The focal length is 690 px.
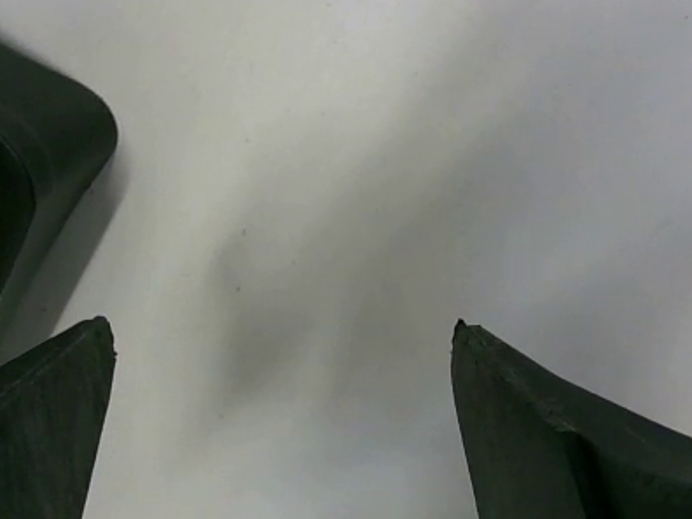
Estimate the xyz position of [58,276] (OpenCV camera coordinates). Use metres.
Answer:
(-0.101, 0.006, 0.235)

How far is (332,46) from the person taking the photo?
6.55 inches

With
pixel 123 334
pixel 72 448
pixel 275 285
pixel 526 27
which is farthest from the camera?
pixel 123 334

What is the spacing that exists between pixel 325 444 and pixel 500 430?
12.7 centimetres

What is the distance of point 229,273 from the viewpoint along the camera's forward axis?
0.688ft

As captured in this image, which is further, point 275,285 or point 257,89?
point 275,285

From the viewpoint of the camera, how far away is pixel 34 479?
0.105 metres

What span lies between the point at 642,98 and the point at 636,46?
11mm

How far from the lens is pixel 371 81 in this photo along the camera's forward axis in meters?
0.168

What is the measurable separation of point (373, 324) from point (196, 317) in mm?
61

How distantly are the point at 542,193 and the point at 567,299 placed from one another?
3.0 centimetres

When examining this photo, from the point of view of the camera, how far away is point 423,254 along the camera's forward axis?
7.28 inches

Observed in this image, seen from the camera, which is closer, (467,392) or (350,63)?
(467,392)

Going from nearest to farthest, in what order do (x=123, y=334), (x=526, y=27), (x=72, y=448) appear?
1. (x=72, y=448)
2. (x=526, y=27)
3. (x=123, y=334)

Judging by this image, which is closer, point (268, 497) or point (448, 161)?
point (448, 161)

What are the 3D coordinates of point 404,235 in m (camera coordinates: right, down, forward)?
(0.015, -0.007, 0.184)

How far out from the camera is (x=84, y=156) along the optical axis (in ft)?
0.610

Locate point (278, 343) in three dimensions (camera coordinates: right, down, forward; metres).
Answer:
(-0.021, 0.026, 0.216)

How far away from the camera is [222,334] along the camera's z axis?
222mm

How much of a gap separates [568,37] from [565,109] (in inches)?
0.62

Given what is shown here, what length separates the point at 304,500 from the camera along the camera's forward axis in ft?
0.810

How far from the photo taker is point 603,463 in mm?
75
